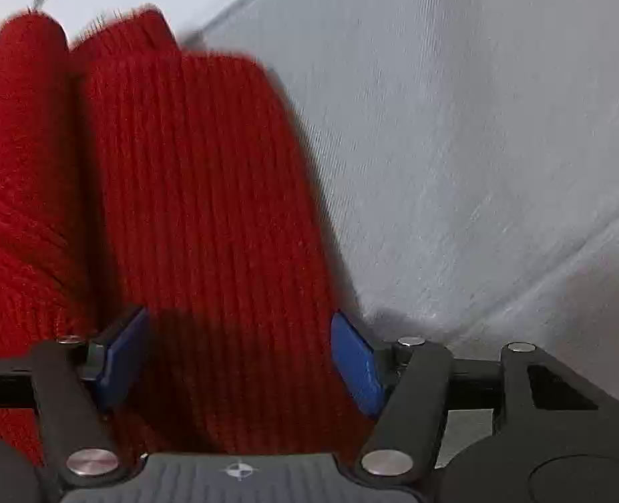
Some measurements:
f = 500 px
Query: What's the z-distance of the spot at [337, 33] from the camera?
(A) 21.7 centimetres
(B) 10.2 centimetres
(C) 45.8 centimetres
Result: A
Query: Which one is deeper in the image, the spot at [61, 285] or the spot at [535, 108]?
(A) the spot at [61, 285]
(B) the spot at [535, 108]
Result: B
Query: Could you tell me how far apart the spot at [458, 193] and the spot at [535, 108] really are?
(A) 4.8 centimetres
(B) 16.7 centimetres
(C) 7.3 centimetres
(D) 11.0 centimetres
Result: A
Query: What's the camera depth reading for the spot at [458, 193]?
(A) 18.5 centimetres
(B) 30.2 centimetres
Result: A
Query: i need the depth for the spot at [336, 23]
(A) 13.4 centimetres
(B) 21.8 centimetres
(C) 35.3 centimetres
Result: B
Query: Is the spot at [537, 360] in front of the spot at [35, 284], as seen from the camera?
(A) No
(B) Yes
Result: B
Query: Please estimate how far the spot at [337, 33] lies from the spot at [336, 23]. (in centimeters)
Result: 0.6 centimetres.
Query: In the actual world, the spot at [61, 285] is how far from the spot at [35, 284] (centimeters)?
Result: 0.9 centimetres.
